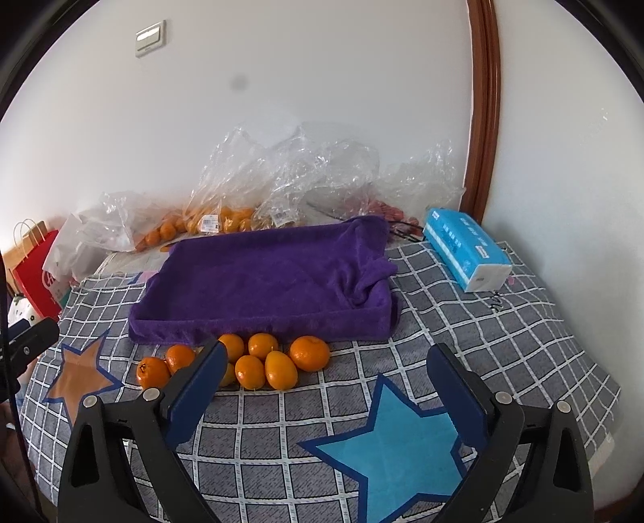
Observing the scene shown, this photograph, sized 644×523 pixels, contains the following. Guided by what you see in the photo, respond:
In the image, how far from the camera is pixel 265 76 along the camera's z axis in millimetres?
393

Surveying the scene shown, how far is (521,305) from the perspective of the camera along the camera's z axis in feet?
0.954

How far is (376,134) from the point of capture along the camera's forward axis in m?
0.494

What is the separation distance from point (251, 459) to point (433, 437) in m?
0.165

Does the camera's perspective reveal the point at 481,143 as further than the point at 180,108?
Yes

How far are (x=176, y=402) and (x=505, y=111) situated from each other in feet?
2.340

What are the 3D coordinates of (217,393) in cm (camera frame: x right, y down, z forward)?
(-11.5, 12.6, 22.3)

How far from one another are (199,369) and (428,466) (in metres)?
0.206

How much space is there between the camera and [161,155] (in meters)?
0.457

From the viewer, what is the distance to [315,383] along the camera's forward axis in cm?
23.7

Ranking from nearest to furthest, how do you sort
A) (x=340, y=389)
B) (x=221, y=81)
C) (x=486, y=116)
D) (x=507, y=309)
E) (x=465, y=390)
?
1. (x=465, y=390)
2. (x=340, y=389)
3. (x=507, y=309)
4. (x=221, y=81)
5. (x=486, y=116)

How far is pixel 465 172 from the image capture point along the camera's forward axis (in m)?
0.554

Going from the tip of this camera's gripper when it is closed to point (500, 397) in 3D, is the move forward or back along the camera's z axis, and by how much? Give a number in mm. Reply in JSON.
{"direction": "back", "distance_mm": 67}

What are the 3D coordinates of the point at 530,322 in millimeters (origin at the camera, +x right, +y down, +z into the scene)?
(294, 69, 263)

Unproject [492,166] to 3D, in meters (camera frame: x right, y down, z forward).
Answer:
(0.423, -0.275, 0.484)

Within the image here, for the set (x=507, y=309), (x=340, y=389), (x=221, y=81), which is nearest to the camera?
(x=340, y=389)

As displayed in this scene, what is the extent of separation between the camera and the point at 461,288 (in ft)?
1.083

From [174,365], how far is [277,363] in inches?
4.48

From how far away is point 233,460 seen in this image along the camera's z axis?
0.163m

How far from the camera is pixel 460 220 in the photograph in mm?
371

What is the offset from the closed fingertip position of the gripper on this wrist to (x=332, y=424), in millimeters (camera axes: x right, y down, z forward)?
(5, 101, 70)

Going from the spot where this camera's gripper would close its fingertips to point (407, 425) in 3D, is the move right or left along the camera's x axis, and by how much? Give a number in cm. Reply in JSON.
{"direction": "right", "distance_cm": 7.4}

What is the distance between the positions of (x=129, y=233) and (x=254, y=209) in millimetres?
277

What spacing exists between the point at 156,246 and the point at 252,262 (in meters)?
0.275

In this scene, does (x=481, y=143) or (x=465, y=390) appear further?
(x=481, y=143)

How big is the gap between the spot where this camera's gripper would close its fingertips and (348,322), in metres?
0.141

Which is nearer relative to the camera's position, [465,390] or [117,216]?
[465,390]
